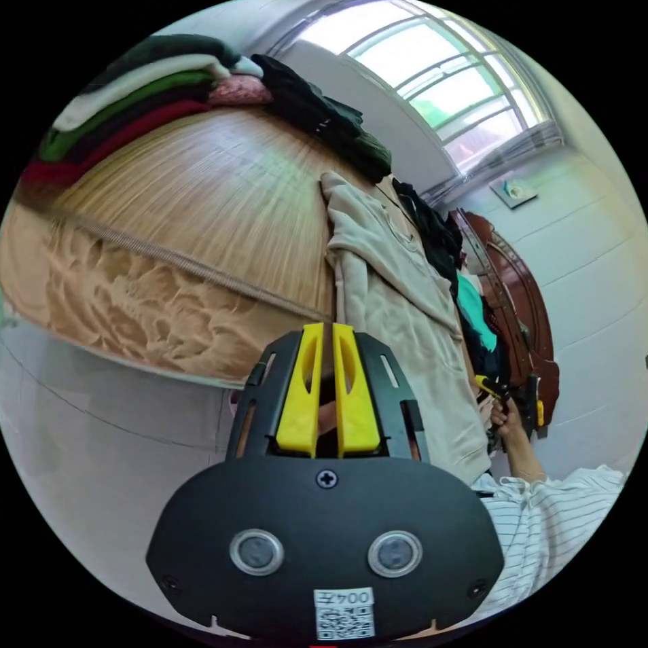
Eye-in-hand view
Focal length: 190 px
In the actual world, point column 262, row 246 is how far from point column 208, row 445 (centimeters)?

135.0 cm

How far does point column 219, row 293 lie from the point of view of this shot (centimeters)?

39.1 cm

Which is nearer to us in this shot, point column 264, row 168 or point column 262, row 246?

point column 262, row 246

Guess how far point column 208, row 445 is from the lens. I need it in centimeters.

102.6 cm

Estimate the distance between the camera and point column 331, row 176. I need it in centimeters.

84.3 cm

Say the depth of point column 329, row 308. I need it in centimeters.

55.9 cm

distance camera point column 278, row 237
I need it in centimeters.

54.0 cm

